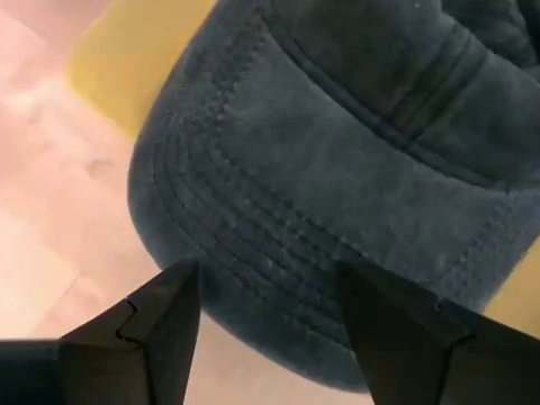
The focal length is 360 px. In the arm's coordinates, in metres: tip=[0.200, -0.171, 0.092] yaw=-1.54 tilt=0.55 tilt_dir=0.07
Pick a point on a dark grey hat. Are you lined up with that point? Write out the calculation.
Dark grey hat: pixel (357, 146)
Where the gripper would land: (269, 268)
Gap right in the image ≈ 0.034 m
Gap up in the image ≈ 0.046 m
Image right, in the arm's axes = (cos(yaw), sin(yaw)) = (cos(-1.54), sin(-1.54)) = (0.031, -1.000)
Image up, in the arm's axes = (-sin(yaw), cos(yaw)) = (1.000, 0.031)
Move = gap right · image right + gap up · image up = 0.034 · (0.031, -1.000) + 0.046 · (1.000, 0.031) = (0.047, -0.033) m
Goal = tip + move = (0.200, -0.171) + (0.047, -0.033) = (0.247, -0.204) m
Distance to move = √(0.047² + (-0.033)²) = 0.057 m
Lined up (within 0.02 m)? 0.057 ≥ 0.02, so no
